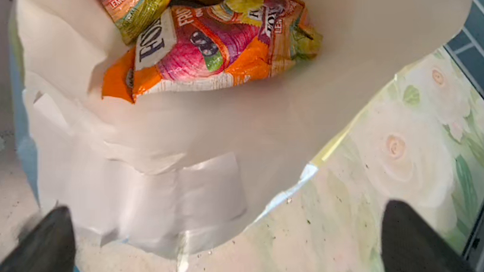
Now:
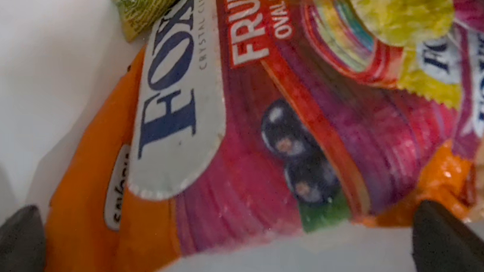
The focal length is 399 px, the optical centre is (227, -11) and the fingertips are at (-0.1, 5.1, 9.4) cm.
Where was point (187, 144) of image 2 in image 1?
[161, 51]
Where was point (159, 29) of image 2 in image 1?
[137, 31]
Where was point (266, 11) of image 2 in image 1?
[192, 11]
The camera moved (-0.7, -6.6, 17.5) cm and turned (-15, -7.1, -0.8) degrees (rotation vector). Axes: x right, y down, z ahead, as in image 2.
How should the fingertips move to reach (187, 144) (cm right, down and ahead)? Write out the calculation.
In image 1: (161, 51)
Lens distortion: small
Without the rotation = (161, 51) rotated by (15, 7.1, 0.8) degrees = (211, -55)
Disparity in y = -55 - 144 = -199 px
Pixels from centre = -55 - (-11) = -44 px
Depth = (focal length * move down - pixels from centre * move ahead) / disparity = (399 * (-6.6) - (-44) * 17.5) / (-199) = (-2633.4 - (-770)) / (-199) = -1863.4 / (-199) = 9.4 cm
Right of the camera: about -0.9 cm
Down from the camera: about 3.4 cm
From the fingertips = (right, down, depth) - fingertips = (-0.9, 3.4, 9.4) - (-0.1, 5.1, 9.4) = (-0.8, -1.7, 0.0) cm
If I closed now, would that point be between the fingertips? maybe
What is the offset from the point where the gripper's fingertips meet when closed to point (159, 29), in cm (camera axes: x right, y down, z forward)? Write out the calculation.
In image 1: (137, 31)
Lens distortion: small
Without the rotation = (137, 31) rotated by (15, 7.1, 0.8) degrees = (188, -75)
Disparity in y = -75 - 29 = -104 px
Pixels from centre = -75 - (-11) = -64 px
Depth = (focal length * move down - pixels from centre * move ahead) / disparity = (399 * (-6.6) - (-64) * 17.5) / (-104) = (-2633.4 - (-1120)) / (-104) = -1513.4 / (-104) = 14.6 cm
Right of the camera = (x - centre x) * depth / focal length = (159 - 227) * 14.6 / 399 = -2.5 cm
Down from the camera = (y - centre y) * depth / focal length = (29 - (-11)) * 14.6 / 399 = 1.5 cm
From the fingertips = (right, down, depth) - fingertips = (-2.5, 1.5, 14.6) - (-0.1, 5.1, 9.4) = (-2.4, -3.6, 5.2) cm
If I closed now, would that point be between the fingertips? no
